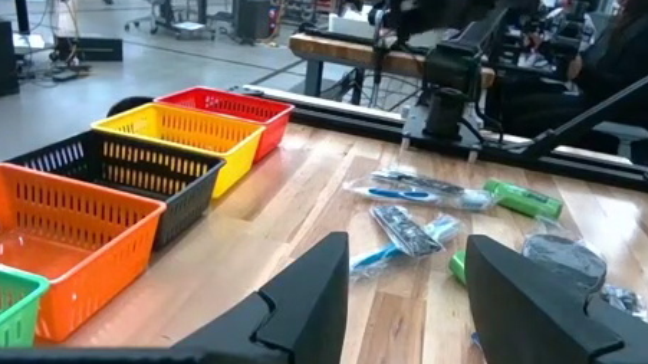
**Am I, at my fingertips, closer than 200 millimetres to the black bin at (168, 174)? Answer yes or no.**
No.

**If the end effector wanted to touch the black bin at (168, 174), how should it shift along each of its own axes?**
Left: 213 millimetres / down: 99 millimetres / forward: 347 millimetres.

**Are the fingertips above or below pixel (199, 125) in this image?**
Below.

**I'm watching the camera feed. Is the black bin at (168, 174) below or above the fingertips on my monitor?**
Above.

